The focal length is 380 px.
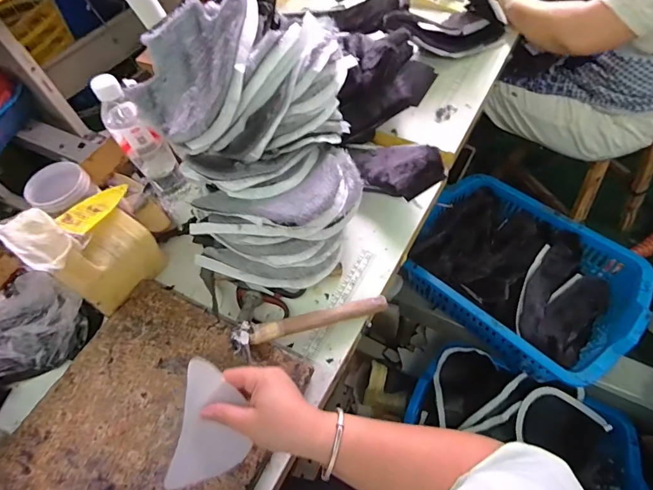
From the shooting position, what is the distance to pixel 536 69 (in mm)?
888

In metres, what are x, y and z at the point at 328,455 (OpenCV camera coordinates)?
(0.002, 0.194, 0.353)

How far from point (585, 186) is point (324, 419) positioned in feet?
3.680

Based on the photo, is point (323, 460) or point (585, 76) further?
point (585, 76)

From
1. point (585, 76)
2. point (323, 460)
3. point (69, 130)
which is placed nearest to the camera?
point (323, 460)

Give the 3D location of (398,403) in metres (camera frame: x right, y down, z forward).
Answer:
(0.196, 0.430, 1.032)

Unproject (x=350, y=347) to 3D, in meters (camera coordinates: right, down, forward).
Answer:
(0.033, 0.142, 0.530)

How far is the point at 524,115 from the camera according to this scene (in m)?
0.969

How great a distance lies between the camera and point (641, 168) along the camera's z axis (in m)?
1.185

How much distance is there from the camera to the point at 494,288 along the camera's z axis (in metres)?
0.901

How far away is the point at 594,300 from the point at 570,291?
54 mm

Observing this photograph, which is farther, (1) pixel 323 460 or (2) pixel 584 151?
(2) pixel 584 151

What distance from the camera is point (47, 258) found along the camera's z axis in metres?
0.425

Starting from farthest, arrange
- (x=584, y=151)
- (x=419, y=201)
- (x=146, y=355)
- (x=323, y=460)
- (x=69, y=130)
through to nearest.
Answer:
(x=69, y=130) > (x=584, y=151) > (x=419, y=201) > (x=146, y=355) > (x=323, y=460)

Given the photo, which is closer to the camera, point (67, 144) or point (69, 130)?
point (67, 144)

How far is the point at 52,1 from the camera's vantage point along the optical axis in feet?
5.588

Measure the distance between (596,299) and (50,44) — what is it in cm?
230.2

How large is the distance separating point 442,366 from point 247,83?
2.847 ft

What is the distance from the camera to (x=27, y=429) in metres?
0.474

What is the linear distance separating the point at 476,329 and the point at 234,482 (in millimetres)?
687

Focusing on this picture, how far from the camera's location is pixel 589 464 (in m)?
0.838

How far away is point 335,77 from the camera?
56.3 centimetres

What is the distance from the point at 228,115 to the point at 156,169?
269 millimetres
